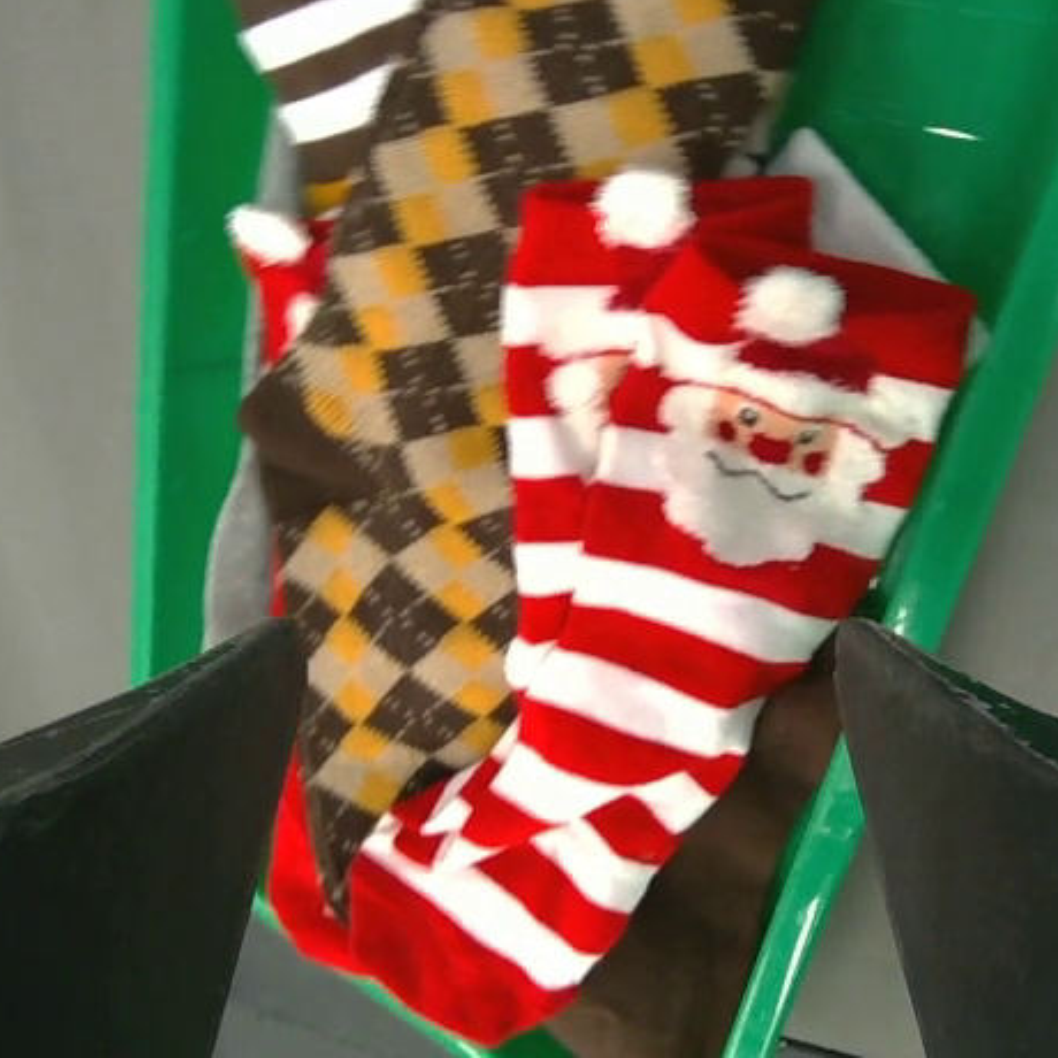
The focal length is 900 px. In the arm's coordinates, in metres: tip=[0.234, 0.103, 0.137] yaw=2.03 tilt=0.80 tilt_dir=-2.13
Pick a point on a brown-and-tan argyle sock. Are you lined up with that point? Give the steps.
Brown-and-tan argyle sock: at (553, 63)
Spot straight below the gripper: (738, 532)
Gap right in the picture ≈ -0.042 m
Gap up in the picture ≈ 0.108 m
Picture right, in the arm's axes = (cos(yaw), sin(yaw)) = (cos(2.03), sin(2.03)) = (-0.443, 0.896)
Picture up, in the arm's axes = (-sin(yaw), cos(yaw)) = (-0.896, -0.443)
Move = gap right × picture right + gap up × picture up = -0.042 × (-0.443, 0.896) + 0.108 × (-0.896, -0.443) = (-0.078, -0.085) m
New position = tip + move = (0.234, 0.103) + (-0.078, -0.085) = (0.156, 0.018) m
Distance to move = √((-0.078)² + (-0.085)²) = 0.115 m
Lined up (within 0.02 m)? 0.115 ≥ 0.02, so no
